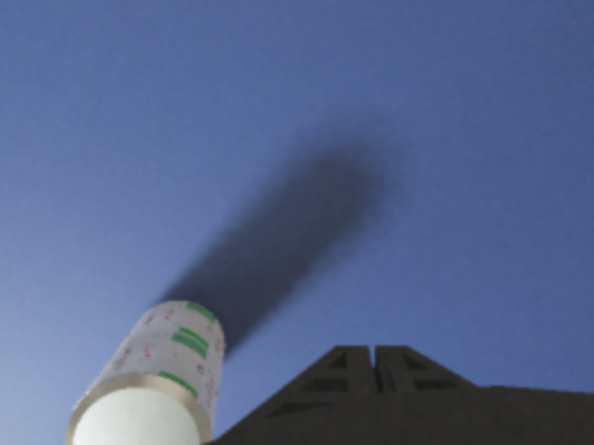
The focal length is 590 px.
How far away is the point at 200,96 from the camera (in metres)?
0.34

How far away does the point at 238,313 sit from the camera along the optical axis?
347 mm

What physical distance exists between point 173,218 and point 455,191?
16.7 centimetres

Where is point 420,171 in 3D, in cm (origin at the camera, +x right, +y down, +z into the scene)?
(7.3, -3.0, 34.9)

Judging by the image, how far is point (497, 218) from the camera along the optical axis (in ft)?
1.17

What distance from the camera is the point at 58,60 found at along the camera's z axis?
32.8 centimetres

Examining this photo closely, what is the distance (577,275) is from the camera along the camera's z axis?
36.3cm

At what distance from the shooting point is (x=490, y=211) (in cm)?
35.5

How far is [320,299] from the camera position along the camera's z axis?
0.35 meters

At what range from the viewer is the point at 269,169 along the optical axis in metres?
0.34

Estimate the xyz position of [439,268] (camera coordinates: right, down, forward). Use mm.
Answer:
(87, 29, 355)
